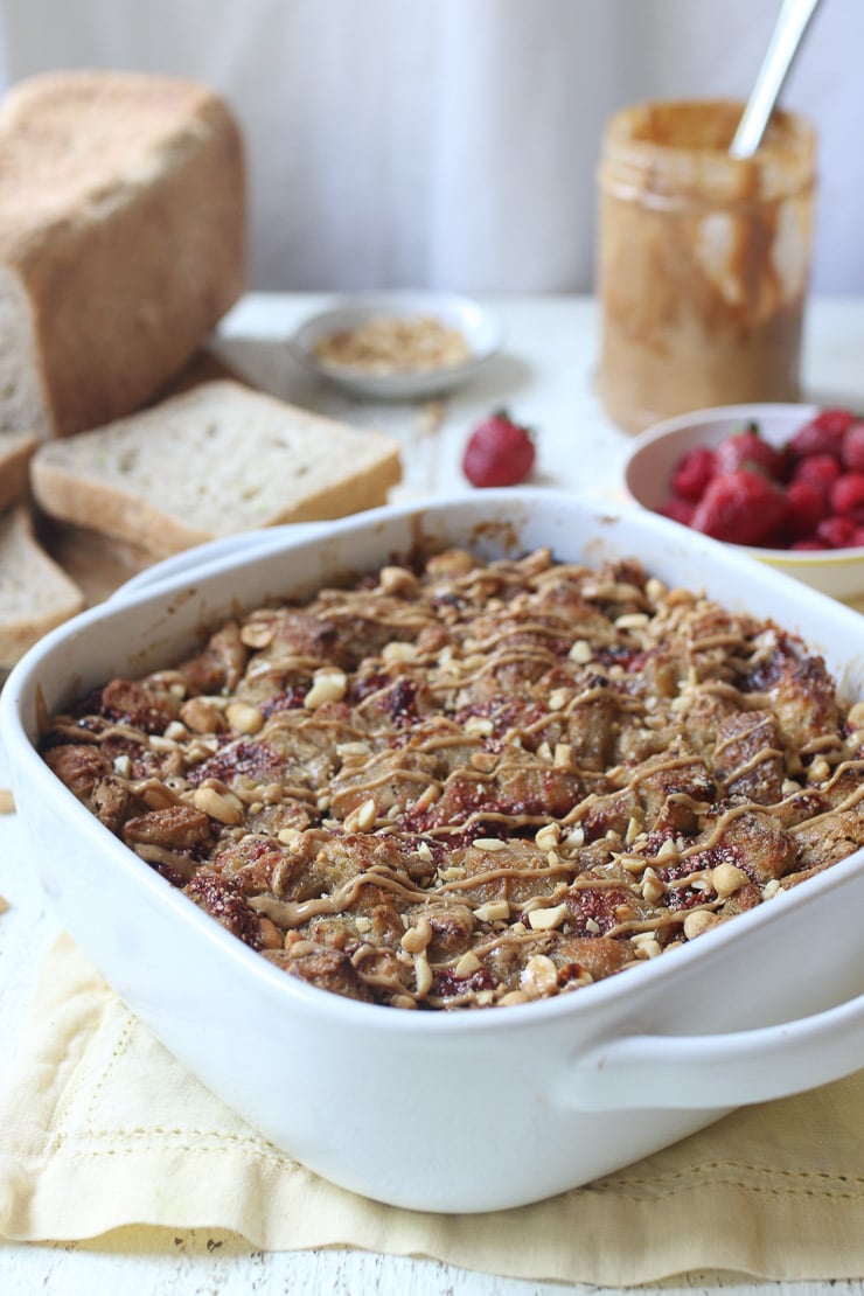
Which has the larger depth value, the dish handle at (214,554) or the jar of peanut butter at (701,259)? It's the jar of peanut butter.
Work out how far the spot at (538,522) is from the camera's viewpoint. Report lengths in cm. The depth is 70.3 cm.
How far into the scene is the spot at (165,119), counting from the camera, in cm? The camera is 97.0 cm from the spot at (165,119).
how far is the dish handle at (214,554) from the jar of peanut butter at (701,259) in real life
Report lengths in cm. Close to 27.7 cm.
